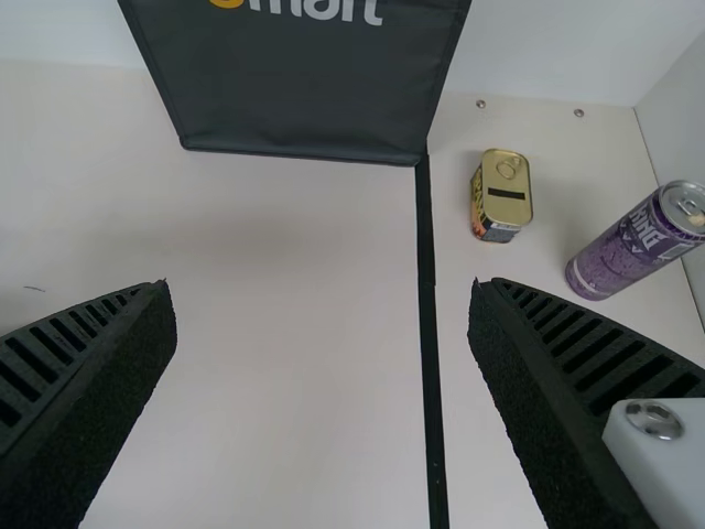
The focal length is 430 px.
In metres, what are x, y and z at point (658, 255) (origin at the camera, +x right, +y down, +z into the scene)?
(0.269, -0.008, 0.378)

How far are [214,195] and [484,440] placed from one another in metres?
0.391

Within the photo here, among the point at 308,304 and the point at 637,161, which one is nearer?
the point at 308,304

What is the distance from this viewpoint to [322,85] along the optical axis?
0.439 m

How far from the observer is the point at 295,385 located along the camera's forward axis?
42.0 cm

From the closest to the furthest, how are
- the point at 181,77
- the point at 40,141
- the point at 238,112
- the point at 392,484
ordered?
the point at 392,484
the point at 181,77
the point at 238,112
the point at 40,141

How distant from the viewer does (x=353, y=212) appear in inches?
20.02

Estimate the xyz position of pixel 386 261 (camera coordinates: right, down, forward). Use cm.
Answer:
(3.6, -0.3, 48.4)

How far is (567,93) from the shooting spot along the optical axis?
0.606 meters

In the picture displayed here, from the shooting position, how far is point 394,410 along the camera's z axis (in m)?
0.417

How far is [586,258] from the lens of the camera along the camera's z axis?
17.93 inches

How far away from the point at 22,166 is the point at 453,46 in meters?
0.499

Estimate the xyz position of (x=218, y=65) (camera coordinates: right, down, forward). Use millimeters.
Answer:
(-132, -194, 420)

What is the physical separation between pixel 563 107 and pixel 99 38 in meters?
0.628

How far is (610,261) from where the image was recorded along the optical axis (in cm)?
42.3

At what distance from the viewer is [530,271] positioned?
49.4cm

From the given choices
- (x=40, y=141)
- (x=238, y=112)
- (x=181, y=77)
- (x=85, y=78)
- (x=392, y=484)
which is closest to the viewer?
(x=392, y=484)

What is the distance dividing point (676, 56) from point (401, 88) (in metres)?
0.392

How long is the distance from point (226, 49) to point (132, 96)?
229 millimetres

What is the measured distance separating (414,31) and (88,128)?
1.355ft

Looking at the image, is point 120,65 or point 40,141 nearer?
point 40,141

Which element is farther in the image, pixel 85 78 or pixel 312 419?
pixel 85 78

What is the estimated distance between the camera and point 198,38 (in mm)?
393
